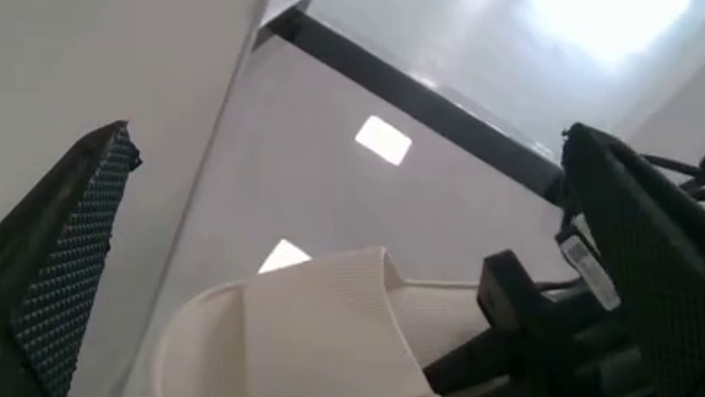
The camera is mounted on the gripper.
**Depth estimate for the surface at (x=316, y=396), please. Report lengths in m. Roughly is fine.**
About 0.26 m

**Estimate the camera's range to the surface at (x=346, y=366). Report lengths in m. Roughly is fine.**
About 0.26 m

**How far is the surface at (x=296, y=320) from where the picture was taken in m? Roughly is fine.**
About 0.28 m

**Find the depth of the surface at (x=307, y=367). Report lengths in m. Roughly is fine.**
About 0.26 m

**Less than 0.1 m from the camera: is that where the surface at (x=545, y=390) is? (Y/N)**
N

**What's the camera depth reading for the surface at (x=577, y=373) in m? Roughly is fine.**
About 0.27 m

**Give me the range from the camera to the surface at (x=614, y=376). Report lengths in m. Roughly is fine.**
About 0.26 m

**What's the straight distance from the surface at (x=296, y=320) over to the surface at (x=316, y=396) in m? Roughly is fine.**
About 0.04 m

